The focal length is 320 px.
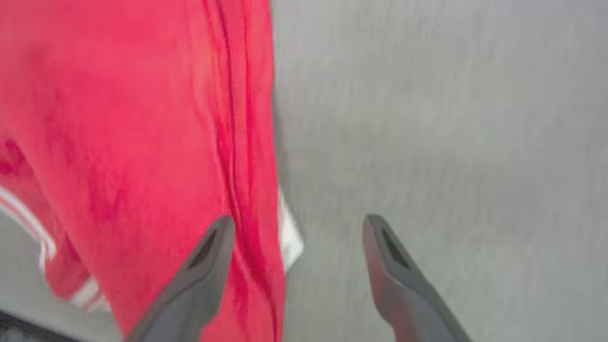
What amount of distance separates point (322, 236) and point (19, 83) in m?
0.212

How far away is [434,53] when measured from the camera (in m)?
0.207

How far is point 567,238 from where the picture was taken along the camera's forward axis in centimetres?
20.6

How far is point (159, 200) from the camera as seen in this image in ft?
0.614

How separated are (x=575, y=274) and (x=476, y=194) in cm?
8.2

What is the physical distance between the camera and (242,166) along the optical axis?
7.45 inches

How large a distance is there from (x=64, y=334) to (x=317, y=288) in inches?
7.17

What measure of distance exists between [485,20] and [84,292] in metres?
0.318

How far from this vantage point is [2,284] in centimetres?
22.1

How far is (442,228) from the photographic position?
20.5 cm

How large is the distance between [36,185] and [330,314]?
214 millimetres

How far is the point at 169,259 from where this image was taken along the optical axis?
184mm

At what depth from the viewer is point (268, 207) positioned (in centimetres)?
19.6

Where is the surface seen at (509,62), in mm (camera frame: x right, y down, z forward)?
(132, -70, 209)

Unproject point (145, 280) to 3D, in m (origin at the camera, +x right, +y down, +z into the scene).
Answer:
(-0.092, 0.064, 0.184)

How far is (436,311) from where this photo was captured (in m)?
0.072

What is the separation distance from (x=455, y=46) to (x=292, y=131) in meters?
0.118

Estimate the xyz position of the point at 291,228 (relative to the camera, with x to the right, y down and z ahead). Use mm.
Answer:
(-8, 37, 206)
